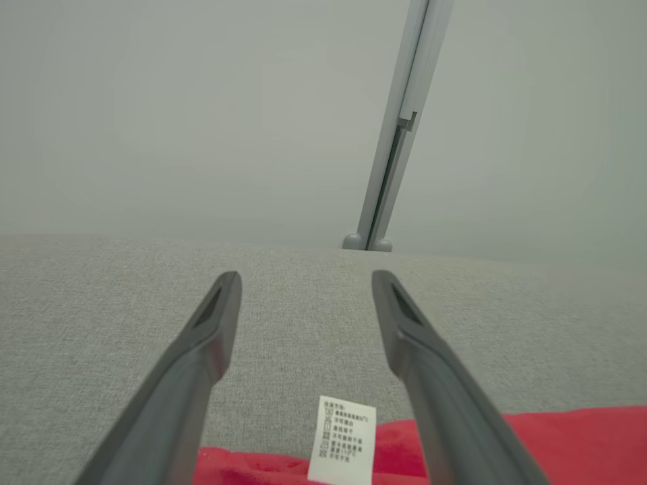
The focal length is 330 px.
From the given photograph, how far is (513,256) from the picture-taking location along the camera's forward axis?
80.4cm

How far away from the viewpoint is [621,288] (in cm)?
42.7

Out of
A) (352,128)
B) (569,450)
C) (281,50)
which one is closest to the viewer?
(569,450)

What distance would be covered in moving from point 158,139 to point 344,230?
16.22 inches

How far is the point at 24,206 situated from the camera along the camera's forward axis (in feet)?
2.064

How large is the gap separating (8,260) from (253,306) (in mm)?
244

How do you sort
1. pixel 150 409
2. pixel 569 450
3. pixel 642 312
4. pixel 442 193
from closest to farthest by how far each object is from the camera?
pixel 150 409 → pixel 569 450 → pixel 642 312 → pixel 442 193

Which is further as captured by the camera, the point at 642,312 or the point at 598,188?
the point at 598,188

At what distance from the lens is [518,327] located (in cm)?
29.9

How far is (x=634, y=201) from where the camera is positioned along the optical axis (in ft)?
2.511

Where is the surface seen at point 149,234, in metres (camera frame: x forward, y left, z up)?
(0.689, 0.369, 0.018)

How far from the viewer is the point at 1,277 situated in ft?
0.876

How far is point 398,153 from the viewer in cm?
66.8

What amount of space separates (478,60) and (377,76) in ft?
0.592

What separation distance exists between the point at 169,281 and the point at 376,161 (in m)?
0.501

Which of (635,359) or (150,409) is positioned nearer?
(150,409)

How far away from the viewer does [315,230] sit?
2.409ft

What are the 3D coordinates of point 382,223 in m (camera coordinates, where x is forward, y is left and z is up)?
(0.738, -0.132, 0.041)

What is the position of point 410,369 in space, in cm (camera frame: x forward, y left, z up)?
(7.5, -2.0, -2.9)

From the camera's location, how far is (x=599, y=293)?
39.9 centimetres

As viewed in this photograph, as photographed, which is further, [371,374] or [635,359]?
[635,359]

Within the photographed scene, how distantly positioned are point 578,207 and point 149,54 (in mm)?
932

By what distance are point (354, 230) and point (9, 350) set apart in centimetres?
62.2
